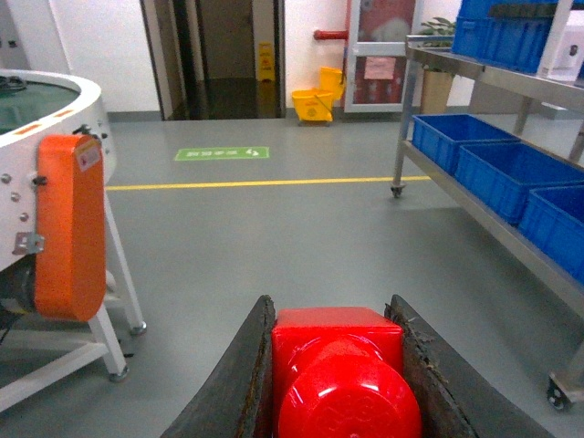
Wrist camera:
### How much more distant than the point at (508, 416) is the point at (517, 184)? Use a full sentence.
Depth-wise, the point at (517, 184) exceeds the point at (508, 416) by 124.2 centimeters.

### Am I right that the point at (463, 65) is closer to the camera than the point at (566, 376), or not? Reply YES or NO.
NO

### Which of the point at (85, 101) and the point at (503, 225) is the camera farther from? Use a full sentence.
Of the pair the point at (85, 101) and the point at (503, 225), the one farther out is the point at (503, 225).

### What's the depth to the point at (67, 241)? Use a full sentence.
The z-distance from the camera to the point at (67, 241) is 83.5 centimeters.

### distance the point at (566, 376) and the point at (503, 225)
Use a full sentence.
The estimated distance from the point at (503, 225) to the point at (566, 376) is 52.4 centimeters.

